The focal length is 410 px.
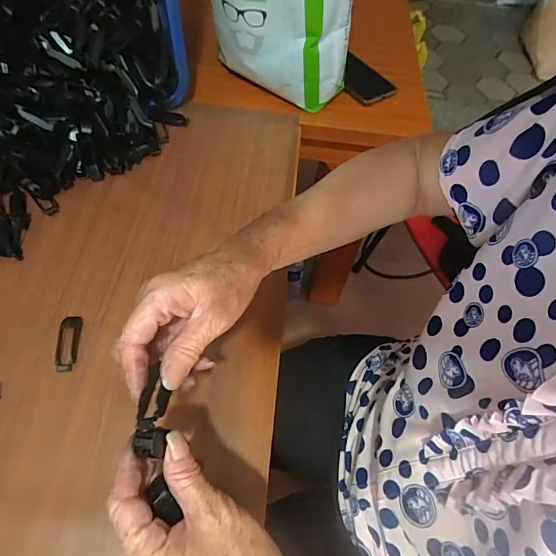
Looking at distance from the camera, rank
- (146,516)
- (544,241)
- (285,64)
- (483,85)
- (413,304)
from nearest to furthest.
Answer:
(146,516) → (544,241) → (285,64) → (413,304) → (483,85)

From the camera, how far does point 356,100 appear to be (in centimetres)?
68.8

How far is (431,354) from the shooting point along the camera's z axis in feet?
1.146

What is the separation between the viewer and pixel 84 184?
20.41 inches

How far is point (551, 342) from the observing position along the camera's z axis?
0.245 meters

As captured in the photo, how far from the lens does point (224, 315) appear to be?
0.279 metres

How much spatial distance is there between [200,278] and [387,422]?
22.7cm

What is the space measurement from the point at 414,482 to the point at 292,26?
0.557 m

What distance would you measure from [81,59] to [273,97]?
277mm

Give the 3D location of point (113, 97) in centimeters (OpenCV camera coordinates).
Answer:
(-21.8, -23.9, 54.9)

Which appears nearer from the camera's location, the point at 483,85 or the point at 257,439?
the point at 257,439

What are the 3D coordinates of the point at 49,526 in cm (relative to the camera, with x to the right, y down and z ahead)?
(-17.9, 19.4, 32.0)

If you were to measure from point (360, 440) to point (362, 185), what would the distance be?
252mm

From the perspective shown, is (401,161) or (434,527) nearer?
(434,527)

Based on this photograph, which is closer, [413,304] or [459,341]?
[459,341]

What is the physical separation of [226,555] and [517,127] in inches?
13.36

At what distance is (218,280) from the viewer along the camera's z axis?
28.2 centimetres

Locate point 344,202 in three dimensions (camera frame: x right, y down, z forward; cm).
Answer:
(5.8, -6.5, 35.4)

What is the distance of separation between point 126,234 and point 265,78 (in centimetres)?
33.7

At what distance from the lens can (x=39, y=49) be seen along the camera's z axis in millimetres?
528

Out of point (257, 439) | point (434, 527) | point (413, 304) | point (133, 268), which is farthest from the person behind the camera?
point (413, 304)

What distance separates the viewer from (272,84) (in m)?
0.639

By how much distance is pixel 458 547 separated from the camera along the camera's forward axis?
0.293 m
